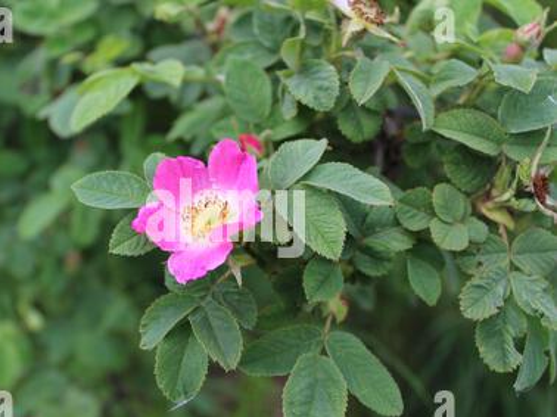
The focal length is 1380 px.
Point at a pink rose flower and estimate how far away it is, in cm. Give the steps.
Pixel: (201, 208)
Edges: (168, 270), (240, 149)
Apparent size = √((240 − 168)² + (270 − 149)²) = 141 px
True size ≈ 4.7 cm
Depth = focal length × true size ÷ apparent size = 1380 × 4.7 ÷ 141 = 46.0 cm
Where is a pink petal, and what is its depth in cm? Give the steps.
Pixel: (198, 261)
Edges: (170, 271), (232, 248)
Apparent size = √((232 − 170)² + (271 − 248)²) = 66 px
True size ≈ 2.2 cm
Depth = focal length × true size ÷ apparent size = 1380 × 2.2 ÷ 66 = 46.0 cm
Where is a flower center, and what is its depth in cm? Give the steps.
Pixel: (205, 215)
Edges: (184, 230), (226, 201)
Apparent size = √((226 − 184)² + (230 − 201)²) = 51 px
True size ≈ 1.7 cm
Depth = focal length × true size ÷ apparent size = 1380 × 1.7 ÷ 51 = 46.0 cm
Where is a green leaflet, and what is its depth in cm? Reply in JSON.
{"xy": [314, 400], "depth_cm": 46.7}
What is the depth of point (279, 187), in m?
0.47
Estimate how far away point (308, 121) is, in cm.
52.5
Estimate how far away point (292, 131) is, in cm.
52.0
